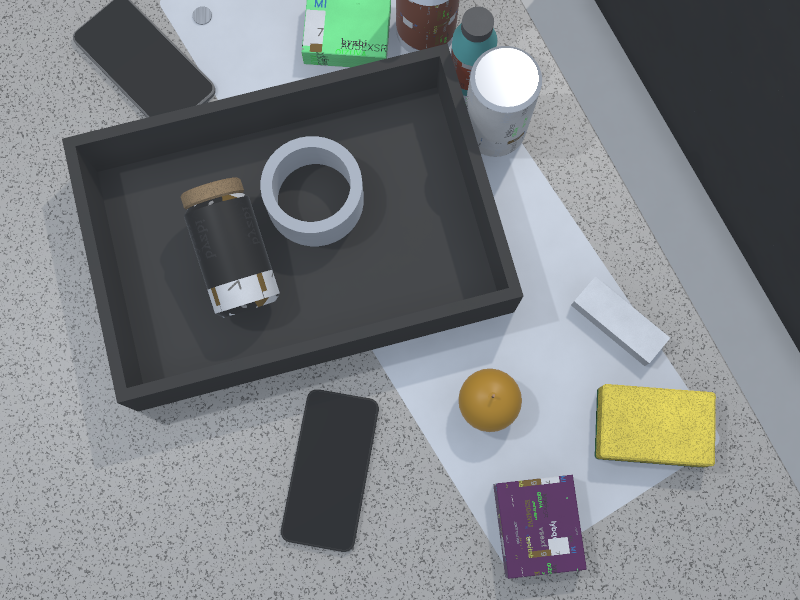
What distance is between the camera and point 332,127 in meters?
1.029

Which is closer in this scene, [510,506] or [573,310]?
[510,506]

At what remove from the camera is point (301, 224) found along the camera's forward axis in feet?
3.138

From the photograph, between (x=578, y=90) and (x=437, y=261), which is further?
(x=578, y=90)

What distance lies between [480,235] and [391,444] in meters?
0.226

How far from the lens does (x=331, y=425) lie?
0.959m

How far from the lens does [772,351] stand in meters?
1.652

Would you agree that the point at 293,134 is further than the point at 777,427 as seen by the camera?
No

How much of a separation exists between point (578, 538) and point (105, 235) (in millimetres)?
535

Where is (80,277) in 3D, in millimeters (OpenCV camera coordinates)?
(-319, -22, 997)

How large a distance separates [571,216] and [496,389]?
0.685 feet

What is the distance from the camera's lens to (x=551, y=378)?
3.206 ft

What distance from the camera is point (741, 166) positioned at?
5.089 feet

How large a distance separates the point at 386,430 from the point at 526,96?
34.1 centimetres

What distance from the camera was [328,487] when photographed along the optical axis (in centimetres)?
94.6

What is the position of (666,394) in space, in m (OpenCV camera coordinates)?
(0.251, 0.089, 0.943)

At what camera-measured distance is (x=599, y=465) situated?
960mm
